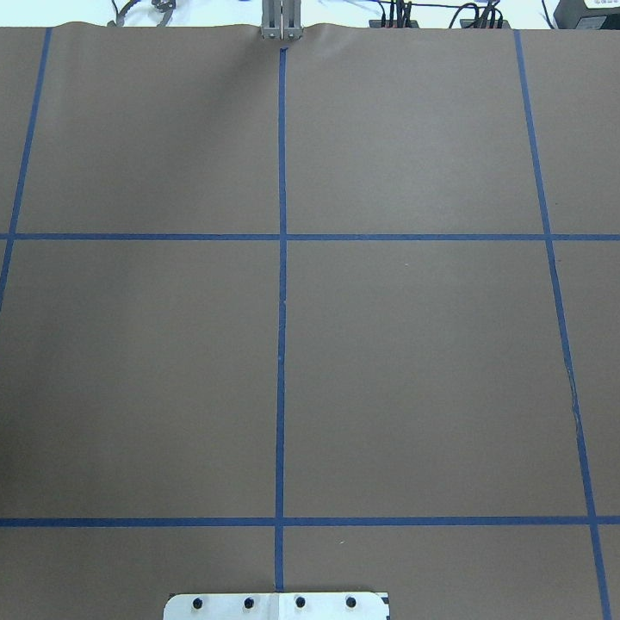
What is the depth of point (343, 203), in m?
0.926
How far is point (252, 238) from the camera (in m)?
0.900
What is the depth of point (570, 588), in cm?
73.5
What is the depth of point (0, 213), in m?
0.906
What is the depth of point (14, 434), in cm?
79.1
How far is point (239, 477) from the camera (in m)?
0.780
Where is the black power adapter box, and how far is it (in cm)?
(570, 15), 114.2 cm
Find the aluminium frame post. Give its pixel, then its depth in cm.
(281, 20), 98.7 cm
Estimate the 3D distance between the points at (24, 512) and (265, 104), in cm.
69.8
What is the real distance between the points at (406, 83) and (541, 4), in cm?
43.2
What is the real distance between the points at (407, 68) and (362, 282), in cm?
40.8
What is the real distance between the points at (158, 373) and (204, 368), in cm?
6.2
